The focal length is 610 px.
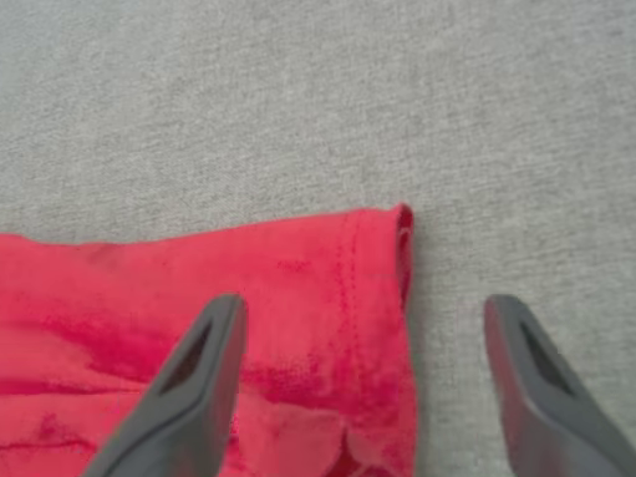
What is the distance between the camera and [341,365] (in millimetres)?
152

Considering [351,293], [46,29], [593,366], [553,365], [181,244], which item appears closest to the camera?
[553,365]

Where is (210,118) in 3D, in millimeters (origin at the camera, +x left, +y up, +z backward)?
(37, 42, -218)

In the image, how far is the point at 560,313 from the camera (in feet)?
0.460

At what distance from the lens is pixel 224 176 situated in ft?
0.661

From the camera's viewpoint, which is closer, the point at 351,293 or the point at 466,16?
the point at 351,293

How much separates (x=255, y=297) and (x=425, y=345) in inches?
1.90

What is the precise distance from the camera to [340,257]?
0.160 m

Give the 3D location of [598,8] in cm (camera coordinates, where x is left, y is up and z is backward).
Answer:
(-8.2, 6.8, -17.7)

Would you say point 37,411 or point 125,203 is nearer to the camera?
point 37,411

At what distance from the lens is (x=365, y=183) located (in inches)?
6.98

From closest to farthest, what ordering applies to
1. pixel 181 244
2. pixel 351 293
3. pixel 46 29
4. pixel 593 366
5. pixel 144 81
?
pixel 593 366 → pixel 351 293 → pixel 181 244 → pixel 144 81 → pixel 46 29

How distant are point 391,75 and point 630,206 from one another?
8.5 centimetres

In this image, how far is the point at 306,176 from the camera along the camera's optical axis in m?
0.187

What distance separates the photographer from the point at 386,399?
146 mm

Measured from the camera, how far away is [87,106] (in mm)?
254

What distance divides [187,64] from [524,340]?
0.191 metres

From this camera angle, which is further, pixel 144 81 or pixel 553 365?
pixel 144 81

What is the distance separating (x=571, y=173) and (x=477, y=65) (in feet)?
0.160

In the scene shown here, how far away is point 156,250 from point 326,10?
0.348 ft

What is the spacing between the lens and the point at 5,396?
0.639ft

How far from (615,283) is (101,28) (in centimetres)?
24.7

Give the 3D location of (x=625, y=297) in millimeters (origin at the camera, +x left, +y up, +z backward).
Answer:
(-71, -13, -136)
